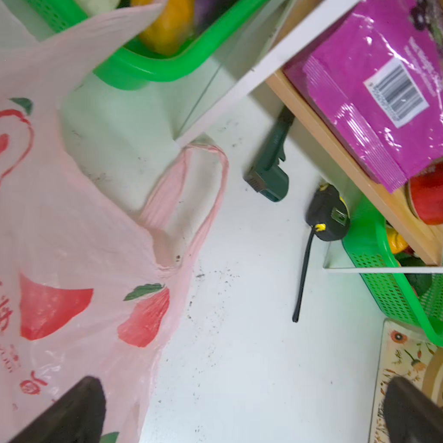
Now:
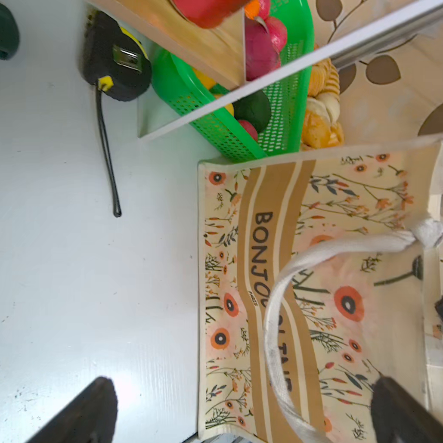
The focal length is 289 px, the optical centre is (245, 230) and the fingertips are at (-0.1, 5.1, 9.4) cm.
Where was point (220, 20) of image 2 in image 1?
[438, 223]
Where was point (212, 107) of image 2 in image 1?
[393, 270]
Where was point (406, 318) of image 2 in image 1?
out of view
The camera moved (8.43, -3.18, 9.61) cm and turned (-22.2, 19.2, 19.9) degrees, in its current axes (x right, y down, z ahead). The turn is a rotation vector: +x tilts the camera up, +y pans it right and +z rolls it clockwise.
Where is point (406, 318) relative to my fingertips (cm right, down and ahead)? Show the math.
Match in image 1: out of view, so can't triangulate
Depth: about 23.5 cm
Right of the camera: about 13.1 cm
Down from the camera: about 6.8 cm
Offset = (right, down, depth) - fingertips = (13.1, 6.8, 23.5) - (-0.1, 5.1, 9.4) = (13.2, 1.7, 14.1) cm
Is that point where the fingertips would close? no
